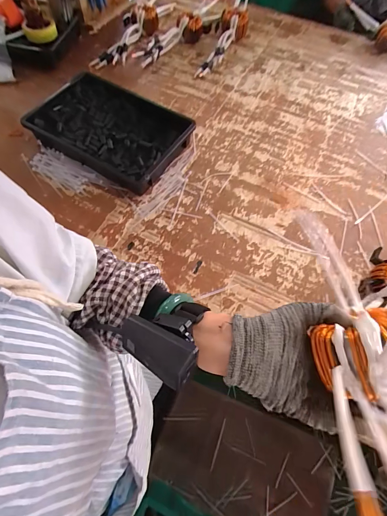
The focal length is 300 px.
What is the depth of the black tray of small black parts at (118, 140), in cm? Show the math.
Opposite edges: (49, 98), (171, 162)
True span: about 35.6 cm
Apparent span = sqrt((171 - 49)^2 + (162 - 98)^2) = 138 px
Distance = focal length * true span / apparent span = 300 * 35.6 / 138 = 77.4 cm
